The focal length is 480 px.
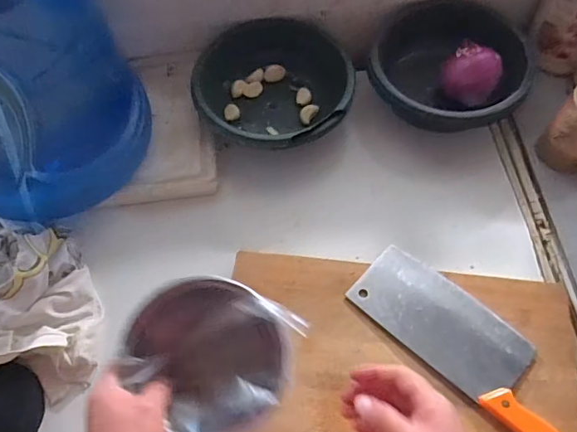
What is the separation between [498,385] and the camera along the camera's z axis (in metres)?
0.502

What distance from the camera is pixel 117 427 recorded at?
0.349m

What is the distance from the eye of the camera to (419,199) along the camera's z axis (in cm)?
68.2

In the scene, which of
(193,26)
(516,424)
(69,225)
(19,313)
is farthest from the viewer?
(193,26)

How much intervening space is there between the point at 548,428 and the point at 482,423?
0.058m

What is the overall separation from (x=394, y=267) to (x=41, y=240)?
420 mm

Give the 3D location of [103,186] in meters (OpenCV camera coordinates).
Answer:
(-0.244, -0.038, 0.628)

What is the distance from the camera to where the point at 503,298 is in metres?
0.551

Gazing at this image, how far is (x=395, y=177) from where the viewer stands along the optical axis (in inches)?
28.10

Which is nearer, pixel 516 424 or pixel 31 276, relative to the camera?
pixel 516 424

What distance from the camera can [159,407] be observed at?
382mm

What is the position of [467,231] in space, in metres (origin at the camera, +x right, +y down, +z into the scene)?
(0.227, 0.021, 0.628)

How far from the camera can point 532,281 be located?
1.870 feet

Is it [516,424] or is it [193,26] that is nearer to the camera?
[516,424]

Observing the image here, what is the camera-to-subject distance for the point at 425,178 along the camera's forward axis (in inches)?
27.82

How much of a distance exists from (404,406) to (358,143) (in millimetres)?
445

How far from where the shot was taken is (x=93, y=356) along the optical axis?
0.528 m

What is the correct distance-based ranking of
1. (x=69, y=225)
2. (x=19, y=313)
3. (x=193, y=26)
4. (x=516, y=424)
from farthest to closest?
(x=193, y=26) → (x=69, y=225) → (x=19, y=313) → (x=516, y=424)

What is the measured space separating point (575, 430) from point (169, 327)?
0.416 metres

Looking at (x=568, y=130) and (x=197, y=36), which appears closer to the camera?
(x=568, y=130)

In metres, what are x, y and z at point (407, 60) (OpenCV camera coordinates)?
(0.163, -0.214, 0.694)

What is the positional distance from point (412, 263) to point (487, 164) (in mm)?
216

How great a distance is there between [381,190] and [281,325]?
341 mm
